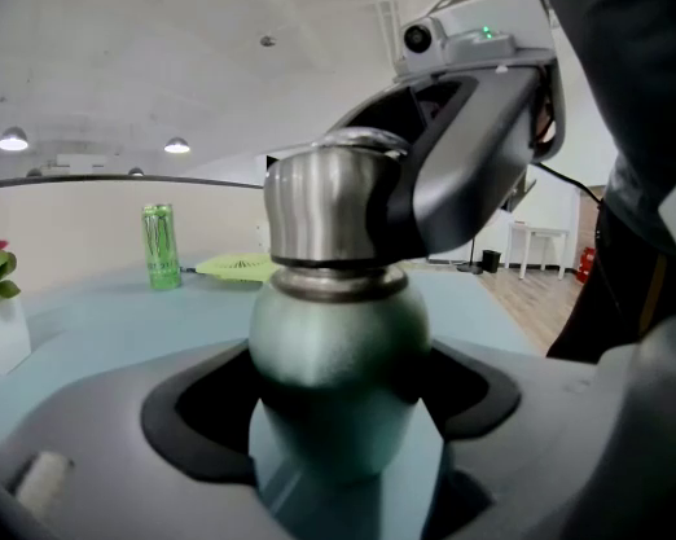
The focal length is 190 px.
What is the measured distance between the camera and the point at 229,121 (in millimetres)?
3219

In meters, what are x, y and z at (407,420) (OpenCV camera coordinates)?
(0.041, 0.090, 0.099)

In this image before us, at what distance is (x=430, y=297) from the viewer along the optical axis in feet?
0.916

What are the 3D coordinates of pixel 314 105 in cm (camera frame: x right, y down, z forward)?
(-42.8, -298.9, 280.4)

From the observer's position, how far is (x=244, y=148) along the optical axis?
3.570 m

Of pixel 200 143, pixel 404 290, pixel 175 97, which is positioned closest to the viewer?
pixel 404 290

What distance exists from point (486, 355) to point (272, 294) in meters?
0.099

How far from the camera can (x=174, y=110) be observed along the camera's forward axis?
2.605m

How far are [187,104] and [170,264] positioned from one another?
5059mm

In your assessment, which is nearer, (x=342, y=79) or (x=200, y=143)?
(x=342, y=79)

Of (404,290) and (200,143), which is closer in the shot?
(404,290)

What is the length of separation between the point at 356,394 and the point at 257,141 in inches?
184.04

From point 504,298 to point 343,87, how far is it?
399.5 centimetres

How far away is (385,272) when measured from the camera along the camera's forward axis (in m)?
0.082

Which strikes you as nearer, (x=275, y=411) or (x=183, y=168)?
(x=275, y=411)

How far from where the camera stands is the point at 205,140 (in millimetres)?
3579

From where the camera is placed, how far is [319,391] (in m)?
0.074

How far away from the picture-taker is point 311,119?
2.962 metres

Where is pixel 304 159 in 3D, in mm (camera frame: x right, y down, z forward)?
(-12, -39, 62)

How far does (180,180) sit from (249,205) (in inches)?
13.59

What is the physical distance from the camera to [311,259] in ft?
0.237

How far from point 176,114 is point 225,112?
1220mm

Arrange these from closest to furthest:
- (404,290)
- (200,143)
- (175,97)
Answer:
(404,290) < (175,97) < (200,143)
